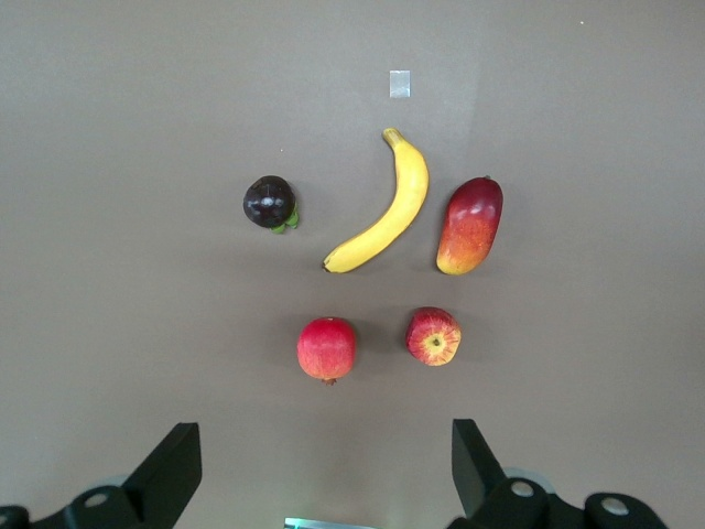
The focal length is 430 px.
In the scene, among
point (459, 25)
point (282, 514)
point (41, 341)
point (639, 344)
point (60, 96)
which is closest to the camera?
point (459, 25)

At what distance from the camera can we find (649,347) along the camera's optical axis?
22.39 inches

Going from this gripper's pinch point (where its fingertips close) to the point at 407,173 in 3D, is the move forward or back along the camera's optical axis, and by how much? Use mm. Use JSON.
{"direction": "forward", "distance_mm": 337}

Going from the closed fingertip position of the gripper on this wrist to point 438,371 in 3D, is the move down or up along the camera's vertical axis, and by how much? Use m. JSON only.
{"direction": "down", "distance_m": 0.080}

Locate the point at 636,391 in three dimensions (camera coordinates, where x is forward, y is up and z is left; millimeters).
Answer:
(585, -169, -387)

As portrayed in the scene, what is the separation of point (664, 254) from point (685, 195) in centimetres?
7.5

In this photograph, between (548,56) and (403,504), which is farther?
(403,504)

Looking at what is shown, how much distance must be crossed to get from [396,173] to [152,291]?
1.195 ft

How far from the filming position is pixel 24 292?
59.1 cm

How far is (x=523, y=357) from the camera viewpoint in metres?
0.580

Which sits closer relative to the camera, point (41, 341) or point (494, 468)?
point (494, 468)

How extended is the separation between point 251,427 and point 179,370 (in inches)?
5.26

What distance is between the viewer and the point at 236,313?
1.919 feet

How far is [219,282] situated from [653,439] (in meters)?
0.647

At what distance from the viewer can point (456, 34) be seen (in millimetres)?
492

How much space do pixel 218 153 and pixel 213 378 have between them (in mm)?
313

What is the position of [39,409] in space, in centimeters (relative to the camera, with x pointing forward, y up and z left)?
(63.5, -21.0, 47.5)

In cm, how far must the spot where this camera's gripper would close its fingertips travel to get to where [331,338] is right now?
36.1

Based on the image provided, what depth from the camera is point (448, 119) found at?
514mm

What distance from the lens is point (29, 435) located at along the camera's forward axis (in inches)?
25.46

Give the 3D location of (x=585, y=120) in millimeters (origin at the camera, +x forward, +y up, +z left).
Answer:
(507, 178, -275)

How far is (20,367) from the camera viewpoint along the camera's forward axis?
2.031 ft

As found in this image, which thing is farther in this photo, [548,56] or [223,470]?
[223,470]

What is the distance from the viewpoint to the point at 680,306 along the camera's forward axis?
554 mm

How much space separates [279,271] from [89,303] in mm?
274

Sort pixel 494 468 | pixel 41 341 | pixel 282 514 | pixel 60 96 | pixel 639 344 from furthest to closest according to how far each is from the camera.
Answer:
pixel 282 514
pixel 41 341
pixel 639 344
pixel 60 96
pixel 494 468

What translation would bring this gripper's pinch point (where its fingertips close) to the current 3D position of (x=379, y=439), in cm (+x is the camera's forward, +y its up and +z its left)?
(45.7, -18.5, -4.5)
